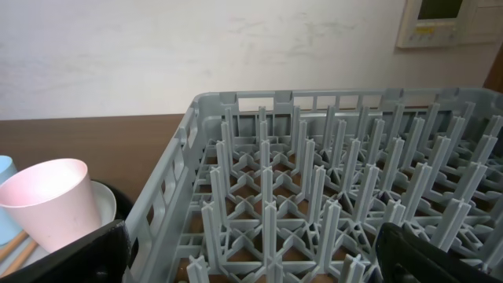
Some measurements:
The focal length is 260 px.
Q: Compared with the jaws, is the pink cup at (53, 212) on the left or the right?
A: left
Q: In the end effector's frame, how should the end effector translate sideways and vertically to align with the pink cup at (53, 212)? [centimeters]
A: left 18.7; down 9.0
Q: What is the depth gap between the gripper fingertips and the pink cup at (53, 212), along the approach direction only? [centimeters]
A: 11.6
